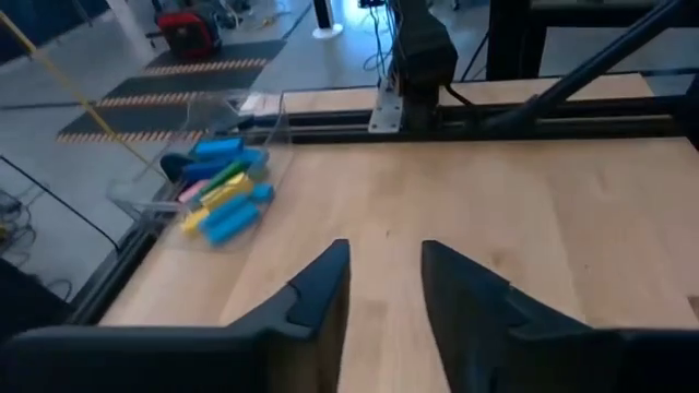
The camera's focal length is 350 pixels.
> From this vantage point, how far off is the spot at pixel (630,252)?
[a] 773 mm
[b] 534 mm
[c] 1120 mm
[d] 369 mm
d
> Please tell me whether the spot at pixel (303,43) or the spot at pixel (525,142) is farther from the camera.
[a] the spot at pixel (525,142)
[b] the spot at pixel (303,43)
b
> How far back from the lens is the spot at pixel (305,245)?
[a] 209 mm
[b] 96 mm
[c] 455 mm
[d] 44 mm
c
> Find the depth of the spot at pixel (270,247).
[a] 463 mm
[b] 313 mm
a
